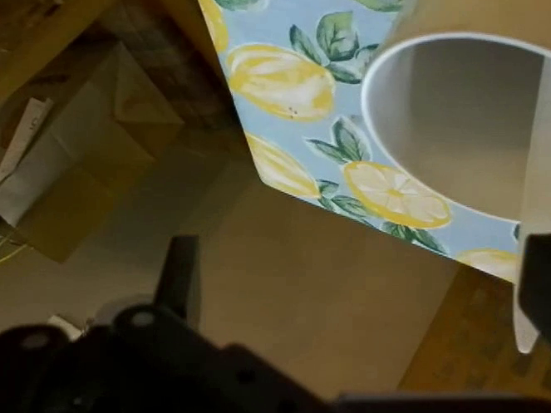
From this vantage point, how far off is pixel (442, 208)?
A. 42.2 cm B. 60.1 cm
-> A
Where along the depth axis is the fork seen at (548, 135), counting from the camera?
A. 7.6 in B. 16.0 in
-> A
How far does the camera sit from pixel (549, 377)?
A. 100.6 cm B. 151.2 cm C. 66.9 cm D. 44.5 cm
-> A
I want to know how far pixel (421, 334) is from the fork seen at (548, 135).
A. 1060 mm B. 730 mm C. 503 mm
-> A
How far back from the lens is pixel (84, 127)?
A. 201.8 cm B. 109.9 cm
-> B
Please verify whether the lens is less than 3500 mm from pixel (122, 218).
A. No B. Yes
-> B
